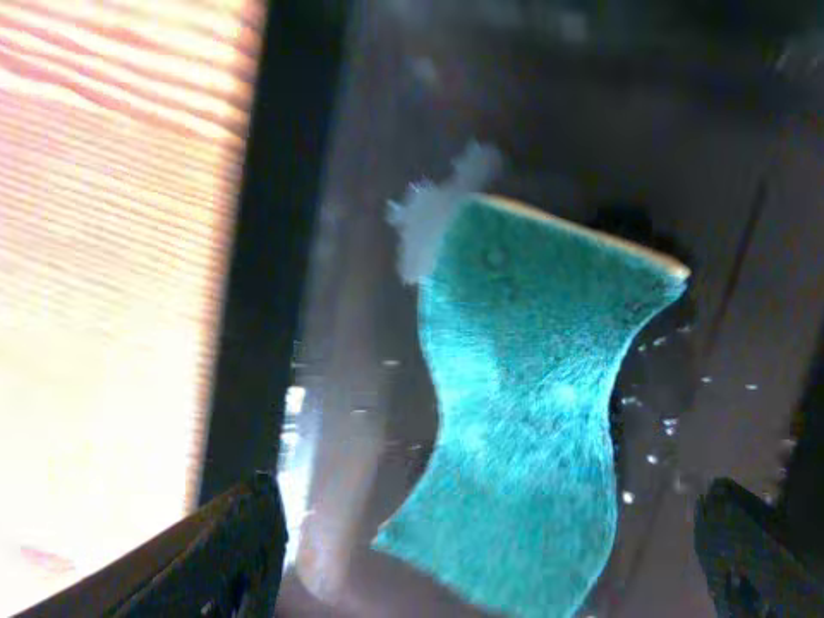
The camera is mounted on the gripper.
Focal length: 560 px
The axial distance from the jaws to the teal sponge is 2.4 inches.
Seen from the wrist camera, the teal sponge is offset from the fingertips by 0.4 inches right.
